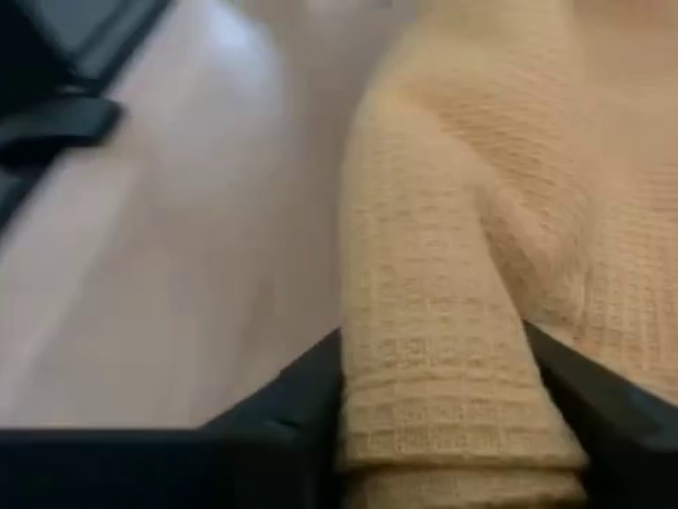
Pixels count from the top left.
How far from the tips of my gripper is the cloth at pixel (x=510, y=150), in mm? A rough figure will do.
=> ~47 millimeters.
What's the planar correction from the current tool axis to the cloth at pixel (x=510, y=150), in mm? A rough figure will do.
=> Right 17 millimeters, then up 41 millimeters.
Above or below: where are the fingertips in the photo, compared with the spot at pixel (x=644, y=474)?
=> Above.
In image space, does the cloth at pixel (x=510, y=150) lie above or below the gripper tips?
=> Above.
